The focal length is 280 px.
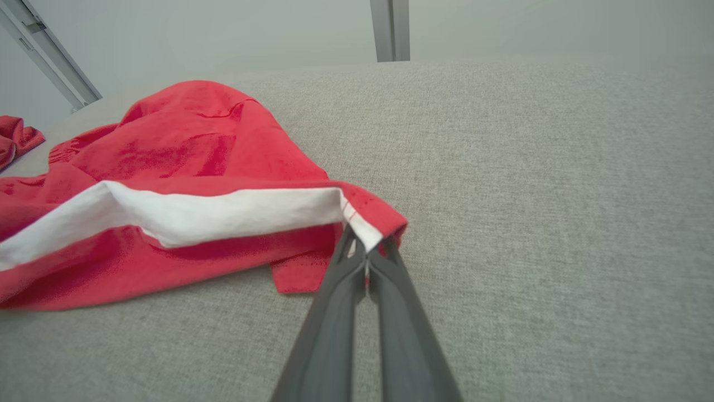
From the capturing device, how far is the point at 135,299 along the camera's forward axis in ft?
0.503

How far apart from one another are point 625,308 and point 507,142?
0.368 feet

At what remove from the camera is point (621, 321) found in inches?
4.11

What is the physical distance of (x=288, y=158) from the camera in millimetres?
162

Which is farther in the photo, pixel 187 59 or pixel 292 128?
pixel 187 59

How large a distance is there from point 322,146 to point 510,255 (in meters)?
0.146

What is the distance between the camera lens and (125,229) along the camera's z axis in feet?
0.525

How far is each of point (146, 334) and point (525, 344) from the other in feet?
0.586

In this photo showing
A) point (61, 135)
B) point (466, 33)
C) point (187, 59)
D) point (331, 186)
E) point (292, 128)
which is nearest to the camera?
point (331, 186)

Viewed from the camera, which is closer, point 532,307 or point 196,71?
point 532,307

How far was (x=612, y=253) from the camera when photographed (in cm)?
12.3

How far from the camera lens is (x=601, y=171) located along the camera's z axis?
155mm

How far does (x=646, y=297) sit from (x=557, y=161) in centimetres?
8.5

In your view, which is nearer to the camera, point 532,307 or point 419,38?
point 532,307

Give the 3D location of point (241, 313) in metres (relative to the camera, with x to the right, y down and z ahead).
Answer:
(-0.057, 0.057, 0.136)

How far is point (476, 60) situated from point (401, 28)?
0.344 m

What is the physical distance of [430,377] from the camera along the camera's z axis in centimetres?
5.2

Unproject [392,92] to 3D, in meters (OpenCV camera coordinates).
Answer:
(0.035, -0.101, 0.259)

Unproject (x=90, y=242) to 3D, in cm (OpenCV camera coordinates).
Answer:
(-15.6, 2.5, 15.7)

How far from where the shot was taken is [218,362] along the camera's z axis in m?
0.124

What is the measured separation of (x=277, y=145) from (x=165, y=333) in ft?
0.385

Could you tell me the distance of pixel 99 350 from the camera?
138 mm

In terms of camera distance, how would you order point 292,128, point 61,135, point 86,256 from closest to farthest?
point 86,256
point 292,128
point 61,135
